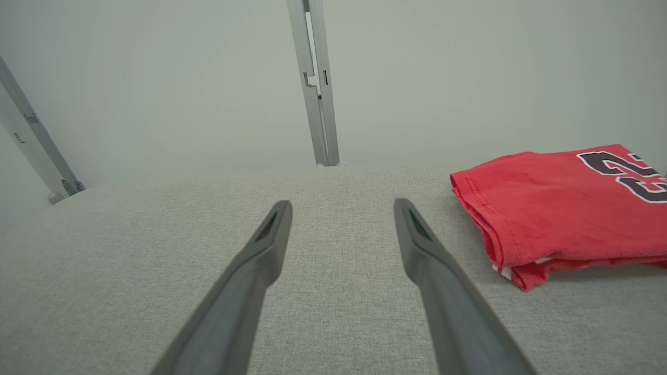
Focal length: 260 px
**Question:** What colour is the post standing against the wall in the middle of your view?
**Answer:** It is grey.

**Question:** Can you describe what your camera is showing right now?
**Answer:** My two gripper fingers point over a pale textured surface with a folded red garment on it, in front of a plain light wall with metal posts.

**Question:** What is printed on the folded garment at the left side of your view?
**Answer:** The folded garment is at the right side of my view, not the left, and it has black characters with white outlines on it.

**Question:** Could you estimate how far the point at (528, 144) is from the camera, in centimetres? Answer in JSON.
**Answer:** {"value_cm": 68.5}

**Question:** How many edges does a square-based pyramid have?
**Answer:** Eight edges

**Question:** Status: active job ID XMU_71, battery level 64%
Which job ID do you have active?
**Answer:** The active job ID is XMU_71.

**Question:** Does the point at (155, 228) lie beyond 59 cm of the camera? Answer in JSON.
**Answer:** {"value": false}

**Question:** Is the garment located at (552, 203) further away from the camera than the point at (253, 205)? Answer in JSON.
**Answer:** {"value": false}

